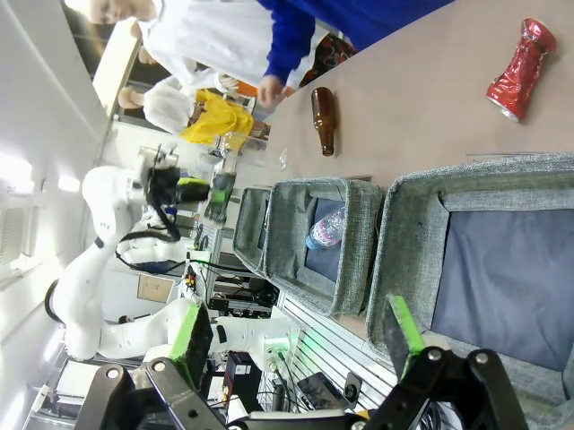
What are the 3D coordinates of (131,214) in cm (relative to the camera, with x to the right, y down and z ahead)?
(-37.1, -1.7, 71.3)

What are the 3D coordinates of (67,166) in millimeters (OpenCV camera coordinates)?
(-2950, -749, 3630)

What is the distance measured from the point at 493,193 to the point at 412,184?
0.10 m

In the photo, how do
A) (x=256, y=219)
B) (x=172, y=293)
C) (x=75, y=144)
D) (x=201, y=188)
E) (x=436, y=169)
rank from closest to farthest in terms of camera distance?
(x=436, y=169)
(x=201, y=188)
(x=256, y=219)
(x=172, y=293)
(x=75, y=144)

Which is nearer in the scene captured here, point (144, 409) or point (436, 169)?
point (144, 409)

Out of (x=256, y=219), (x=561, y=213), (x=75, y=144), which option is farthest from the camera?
(x=75, y=144)

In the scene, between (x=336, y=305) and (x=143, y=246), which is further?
(x=143, y=246)

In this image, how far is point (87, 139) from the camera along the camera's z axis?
4294 millimetres

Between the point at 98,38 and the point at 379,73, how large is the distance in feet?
15.32

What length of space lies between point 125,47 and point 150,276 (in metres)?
4.07

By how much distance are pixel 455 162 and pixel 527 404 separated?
32.3 centimetres

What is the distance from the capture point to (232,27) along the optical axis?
101.6 centimetres

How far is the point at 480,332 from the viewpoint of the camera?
31.5cm

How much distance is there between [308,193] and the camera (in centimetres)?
74.1

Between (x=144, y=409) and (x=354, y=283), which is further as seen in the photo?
(x=354, y=283)

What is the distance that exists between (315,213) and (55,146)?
145.37 inches

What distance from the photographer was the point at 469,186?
352mm

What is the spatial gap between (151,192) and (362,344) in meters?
0.60

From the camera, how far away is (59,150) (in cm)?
321.9

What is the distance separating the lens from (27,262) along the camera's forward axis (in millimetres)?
2615

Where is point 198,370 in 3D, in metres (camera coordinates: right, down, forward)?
(-0.037, 0.061, 0.122)

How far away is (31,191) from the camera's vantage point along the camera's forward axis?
2.57 metres

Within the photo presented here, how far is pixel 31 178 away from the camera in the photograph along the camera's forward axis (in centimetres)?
254.2
